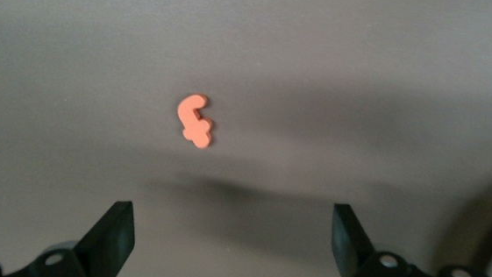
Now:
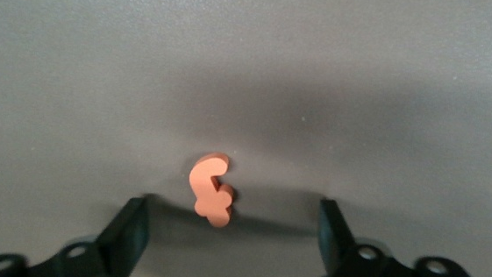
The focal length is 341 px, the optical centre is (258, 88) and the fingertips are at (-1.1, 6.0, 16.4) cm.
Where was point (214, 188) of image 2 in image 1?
[196, 118]
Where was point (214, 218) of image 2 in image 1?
[197, 141]
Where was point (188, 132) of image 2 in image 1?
[176, 80]
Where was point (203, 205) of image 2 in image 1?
[189, 132]
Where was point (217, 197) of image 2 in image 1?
[199, 125]
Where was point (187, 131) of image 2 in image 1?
[174, 79]
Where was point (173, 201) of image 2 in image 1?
[167, 132]
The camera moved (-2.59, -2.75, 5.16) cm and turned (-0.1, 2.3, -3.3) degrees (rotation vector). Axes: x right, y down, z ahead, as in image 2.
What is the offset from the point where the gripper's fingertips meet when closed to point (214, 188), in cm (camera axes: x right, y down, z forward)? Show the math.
In image 1: (196, 118)
Lens distortion: small
Corrected for the turn = (196, 118) rotated by (0.1, -2.3, 3.3) degrees = (180, 114)
Parallax in y = 114 - 188 = -74 px
Pixels from centre = 114 - 88 = 26 px
Depth = (focal length · move down - pixels from centre · move ahead) / parallax = (341 · (-2.75) - 26 · 5.16) / (-74) = (-937.75 - 134.16) / (-74) = -1071.91 / (-74) = 14.5 cm
Right of the camera = (x - centre x) · depth / focal length = (214 - 258) · 14.5 / 341 = -1.9 cm
Down from the camera = (y - centre y) · depth / focal length = (188 - 88) · 14.5 / 341 = 4.3 cm
Offset = (right, down, depth) - fingertips = (-1.9, 4.3, 14.5) - (-1.1, 6.0, 16.4) = (-0.8, -1.7, -1.9) cm
Is that point where the fingertips would close? no
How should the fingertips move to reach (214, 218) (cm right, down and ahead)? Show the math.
In image 1: (197, 141)
Lens distortion: small
Corrected for the turn = (197, 141) rotated by (0.1, -2.3, 3.3) degrees = (180, 137)
Parallax in y = 137 - 218 = -81 px
Pixels from centre = 137 - 88 = 49 px
Depth = (focal length · move down - pixels from centre · move ahead) / parallax = (341 · (-2.75) - 49 · 5.16) / (-81) = (-937.75 - 252.84) / (-81) = -1190.59 / (-81) = 14.7 cm
Right of the camera = (x - centre x) · depth / focal length = (214 - 258) · 14.7 / 341 = -1.9 cm
Down from the camera = (y - centre y) · depth / focal length = (218 - 88) · 14.7 / 341 = 5.6 cm
Offset = (right, down, depth) - fingertips = (-1.9, 5.6, 14.7) - (-1.1, 6.0, 16.4) = (-0.8, -0.4, -1.7) cm
Is that point where the fingertips would close? yes
